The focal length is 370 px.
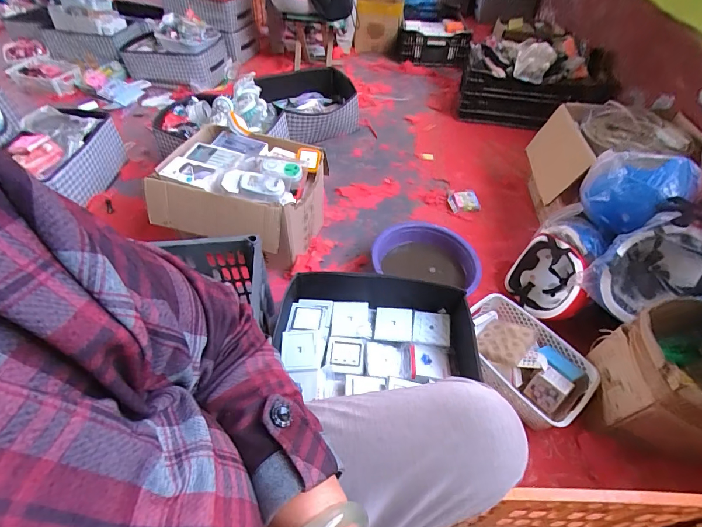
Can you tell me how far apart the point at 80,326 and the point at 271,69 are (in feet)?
7.924

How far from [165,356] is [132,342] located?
0.039m

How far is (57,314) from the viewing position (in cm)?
15.3

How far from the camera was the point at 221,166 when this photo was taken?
1.023m

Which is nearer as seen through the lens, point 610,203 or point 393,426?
point 393,426

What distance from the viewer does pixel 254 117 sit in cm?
139.9

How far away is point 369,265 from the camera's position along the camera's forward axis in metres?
1.132

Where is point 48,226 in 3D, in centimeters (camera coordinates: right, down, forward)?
(-13.2, -1.6, 16.1)

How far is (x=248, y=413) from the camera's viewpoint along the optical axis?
10.71 inches

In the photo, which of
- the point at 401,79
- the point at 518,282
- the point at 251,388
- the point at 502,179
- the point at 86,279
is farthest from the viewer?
the point at 401,79

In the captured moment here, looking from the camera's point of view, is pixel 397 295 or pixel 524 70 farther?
pixel 524 70

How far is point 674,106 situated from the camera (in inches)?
47.80

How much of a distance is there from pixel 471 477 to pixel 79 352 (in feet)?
1.143

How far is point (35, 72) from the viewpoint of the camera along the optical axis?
202.3cm

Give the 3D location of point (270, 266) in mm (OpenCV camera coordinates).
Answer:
(-240, 10, 1100)

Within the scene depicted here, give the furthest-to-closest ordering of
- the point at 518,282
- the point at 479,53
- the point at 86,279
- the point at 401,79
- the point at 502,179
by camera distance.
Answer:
the point at 401,79, the point at 479,53, the point at 502,179, the point at 518,282, the point at 86,279

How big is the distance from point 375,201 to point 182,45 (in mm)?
1610

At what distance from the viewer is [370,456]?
1.200ft

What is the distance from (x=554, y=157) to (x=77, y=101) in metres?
2.327

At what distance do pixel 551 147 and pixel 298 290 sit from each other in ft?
3.130

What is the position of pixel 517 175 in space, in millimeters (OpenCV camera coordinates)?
(667, -352, 1473)

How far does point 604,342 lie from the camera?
2.673ft

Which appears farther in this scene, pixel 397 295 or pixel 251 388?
pixel 397 295
